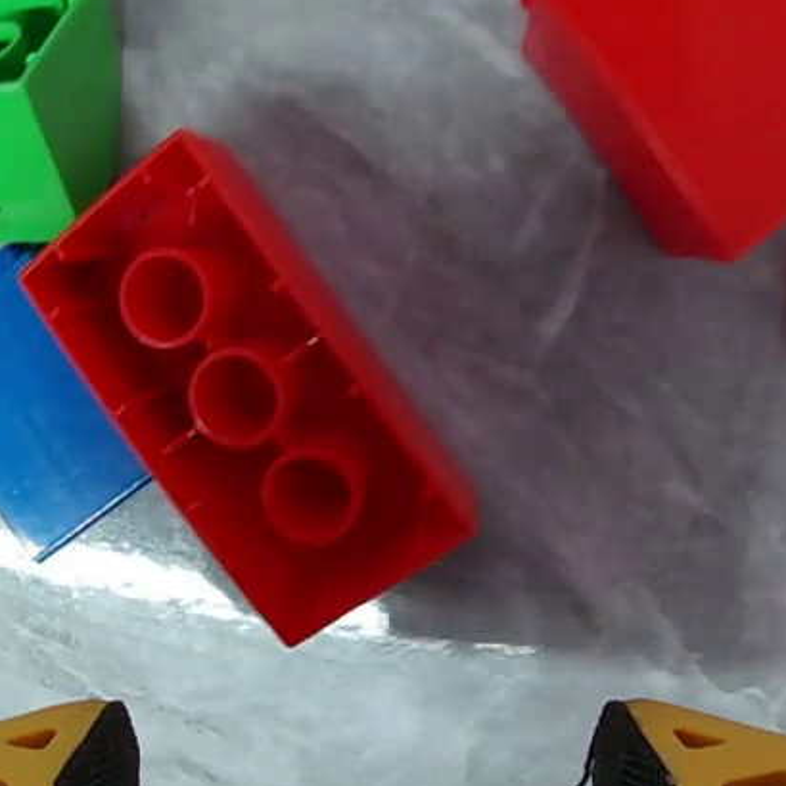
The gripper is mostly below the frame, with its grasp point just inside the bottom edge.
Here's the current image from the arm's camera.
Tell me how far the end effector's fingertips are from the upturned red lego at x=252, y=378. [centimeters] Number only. 4.9
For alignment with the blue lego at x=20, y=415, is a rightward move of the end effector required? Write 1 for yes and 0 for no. 0
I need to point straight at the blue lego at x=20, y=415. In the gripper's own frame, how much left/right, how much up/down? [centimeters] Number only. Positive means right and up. [-5.2, 2.3]
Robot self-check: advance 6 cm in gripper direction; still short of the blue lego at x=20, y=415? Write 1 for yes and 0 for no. 0
